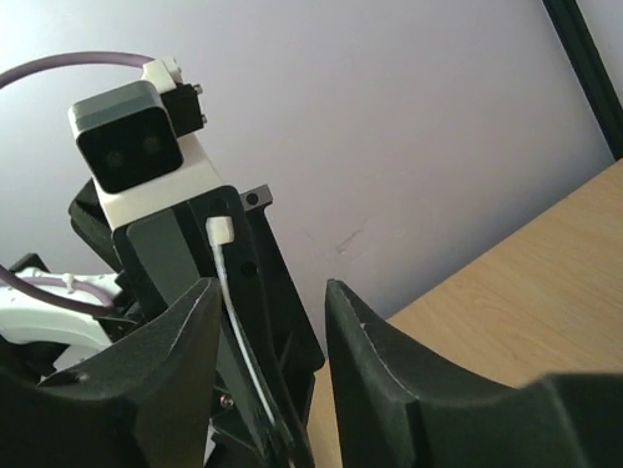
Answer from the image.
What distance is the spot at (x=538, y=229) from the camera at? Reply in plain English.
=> It's roughly 80.5 centimeters from the lens.
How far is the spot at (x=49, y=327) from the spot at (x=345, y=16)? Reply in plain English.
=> ~59.8 centimeters
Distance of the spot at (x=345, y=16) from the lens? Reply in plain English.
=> Roughly 74.7 centimeters.
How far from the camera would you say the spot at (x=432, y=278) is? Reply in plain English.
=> Estimated at 90.1 centimeters.
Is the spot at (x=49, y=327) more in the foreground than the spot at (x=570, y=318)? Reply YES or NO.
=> YES.
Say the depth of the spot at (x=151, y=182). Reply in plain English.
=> 23.0 centimeters, roughly.
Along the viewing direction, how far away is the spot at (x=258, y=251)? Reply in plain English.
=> About 24.2 centimeters.
